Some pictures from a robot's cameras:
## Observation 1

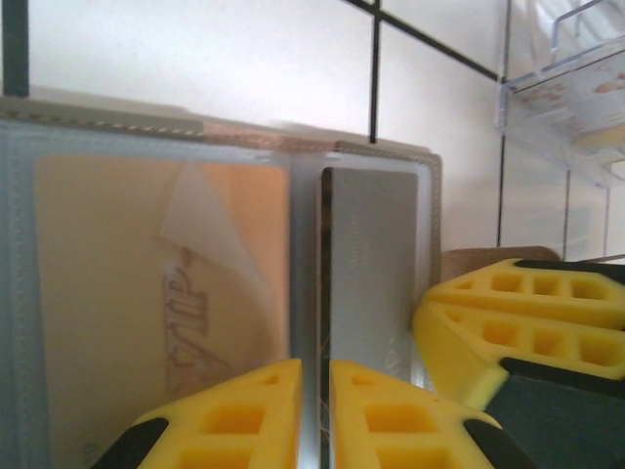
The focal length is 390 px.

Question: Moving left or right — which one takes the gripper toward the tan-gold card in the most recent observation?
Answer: Left

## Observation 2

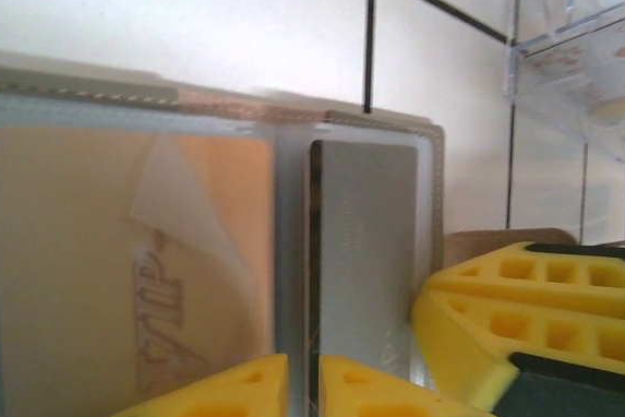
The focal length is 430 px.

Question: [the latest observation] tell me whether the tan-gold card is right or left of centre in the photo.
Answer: Left

